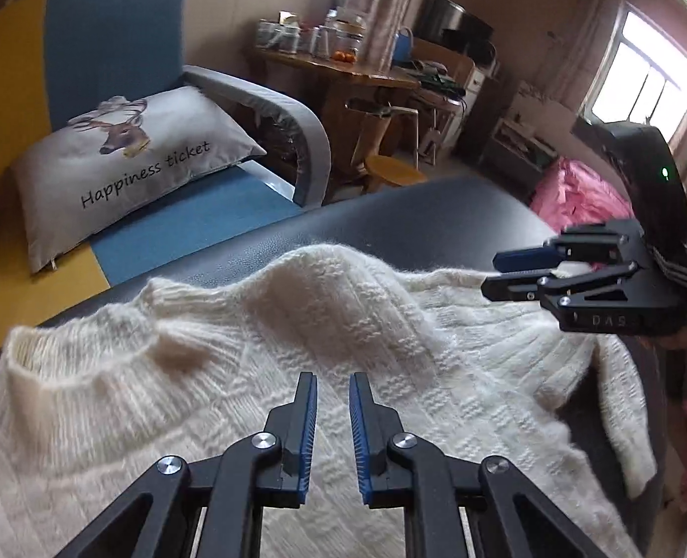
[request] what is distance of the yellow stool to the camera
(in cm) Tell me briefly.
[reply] Looks like 109.7 cm.
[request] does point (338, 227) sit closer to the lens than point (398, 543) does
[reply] No.
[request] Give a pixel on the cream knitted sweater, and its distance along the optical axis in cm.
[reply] (237, 350), 14.7 cm
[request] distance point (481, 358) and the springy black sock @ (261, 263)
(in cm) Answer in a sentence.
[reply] There isn't a springy black sock in this view.
